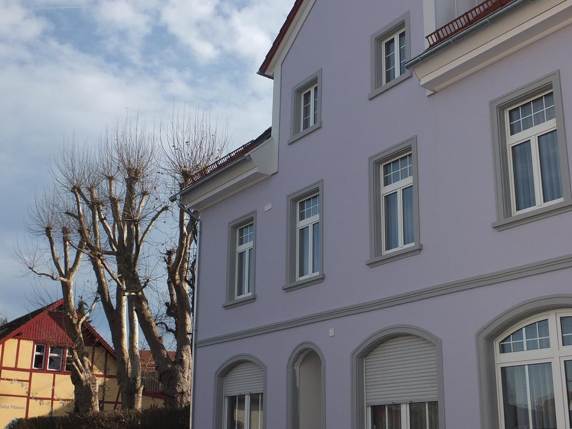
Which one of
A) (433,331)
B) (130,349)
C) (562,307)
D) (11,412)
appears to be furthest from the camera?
(11,412)

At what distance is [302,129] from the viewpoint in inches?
609

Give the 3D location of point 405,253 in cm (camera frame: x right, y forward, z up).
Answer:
(186, 1178, -61)

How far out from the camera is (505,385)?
391 inches

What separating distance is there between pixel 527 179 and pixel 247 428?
7.85 meters

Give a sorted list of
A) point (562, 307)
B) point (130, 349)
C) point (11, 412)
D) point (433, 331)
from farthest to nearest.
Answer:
point (11, 412) → point (130, 349) → point (433, 331) → point (562, 307)

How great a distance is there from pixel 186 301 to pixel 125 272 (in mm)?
1976

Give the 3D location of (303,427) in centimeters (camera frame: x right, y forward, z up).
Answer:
(31, 1361, -382)

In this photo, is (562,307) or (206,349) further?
(206,349)

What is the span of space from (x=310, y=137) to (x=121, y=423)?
8511 mm

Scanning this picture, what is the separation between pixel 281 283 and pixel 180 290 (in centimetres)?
642

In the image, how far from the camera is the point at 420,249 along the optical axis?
11.5 meters

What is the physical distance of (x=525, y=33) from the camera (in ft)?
33.8

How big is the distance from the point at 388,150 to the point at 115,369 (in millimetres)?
26623

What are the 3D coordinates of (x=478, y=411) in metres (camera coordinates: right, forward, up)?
(2.53, 9.98, -2.60)

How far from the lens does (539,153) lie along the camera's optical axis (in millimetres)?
10114

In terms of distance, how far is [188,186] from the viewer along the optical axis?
1793cm

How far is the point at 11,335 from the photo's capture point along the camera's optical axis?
107 feet

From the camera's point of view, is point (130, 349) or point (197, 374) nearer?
point (197, 374)

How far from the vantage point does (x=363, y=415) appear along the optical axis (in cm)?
1212

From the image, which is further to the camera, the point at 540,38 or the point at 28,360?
the point at 28,360

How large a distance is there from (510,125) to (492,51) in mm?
1098

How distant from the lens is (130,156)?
22.4m
